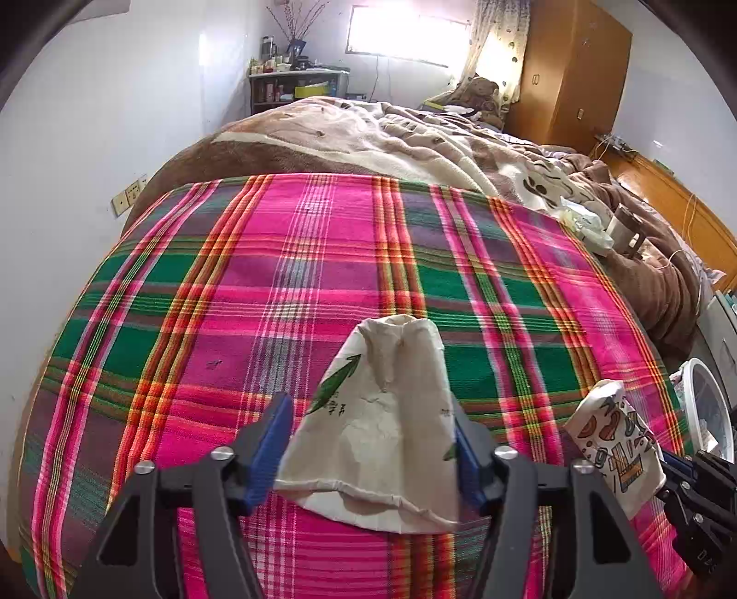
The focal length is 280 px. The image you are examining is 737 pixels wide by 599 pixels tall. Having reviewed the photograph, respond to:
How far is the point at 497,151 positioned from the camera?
0.63 m

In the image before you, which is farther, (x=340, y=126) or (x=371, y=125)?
(x=371, y=125)

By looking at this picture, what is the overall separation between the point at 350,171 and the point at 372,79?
2.21 m

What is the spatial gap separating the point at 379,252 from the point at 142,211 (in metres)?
0.49

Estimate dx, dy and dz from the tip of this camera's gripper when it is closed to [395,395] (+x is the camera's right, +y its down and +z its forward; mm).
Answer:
(12, -6, -20)

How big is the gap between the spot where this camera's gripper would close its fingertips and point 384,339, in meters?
0.03

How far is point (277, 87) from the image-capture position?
1.55 metres

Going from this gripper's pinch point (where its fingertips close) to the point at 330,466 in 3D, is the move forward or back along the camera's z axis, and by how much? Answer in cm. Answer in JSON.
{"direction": "back", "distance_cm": 3.2}

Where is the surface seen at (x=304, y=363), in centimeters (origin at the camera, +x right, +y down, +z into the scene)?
(-3.2, 2.1, 14.6)

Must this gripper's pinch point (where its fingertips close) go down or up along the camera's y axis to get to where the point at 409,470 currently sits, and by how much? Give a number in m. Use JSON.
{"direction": "down", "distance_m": 0.019}

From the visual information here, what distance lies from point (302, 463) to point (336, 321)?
8.8 centimetres

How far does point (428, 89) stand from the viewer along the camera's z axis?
176.5cm

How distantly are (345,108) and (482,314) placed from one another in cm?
122.1

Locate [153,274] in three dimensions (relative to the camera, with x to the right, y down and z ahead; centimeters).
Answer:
(-16.4, -3.8, 17.1)

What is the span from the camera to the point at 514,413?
139 mm

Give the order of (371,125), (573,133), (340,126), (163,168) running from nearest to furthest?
(163,168) < (340,126) < (371,125) < (573,133)

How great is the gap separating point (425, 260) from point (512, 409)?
12.8cm

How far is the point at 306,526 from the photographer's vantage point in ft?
0.31

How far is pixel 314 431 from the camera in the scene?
0.10 metres

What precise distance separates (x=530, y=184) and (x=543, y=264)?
550 millimetres

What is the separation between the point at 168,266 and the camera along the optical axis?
178 mm

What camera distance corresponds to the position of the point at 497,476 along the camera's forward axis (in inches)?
2.67

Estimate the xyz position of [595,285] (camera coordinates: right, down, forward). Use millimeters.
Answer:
(255, -42, 237)

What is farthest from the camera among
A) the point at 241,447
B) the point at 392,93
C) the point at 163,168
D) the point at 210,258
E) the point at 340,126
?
the point at 392,93

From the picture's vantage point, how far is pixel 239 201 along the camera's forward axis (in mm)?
241

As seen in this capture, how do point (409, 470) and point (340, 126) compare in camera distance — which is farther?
point (340, 126)

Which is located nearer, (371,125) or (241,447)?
(241,447)
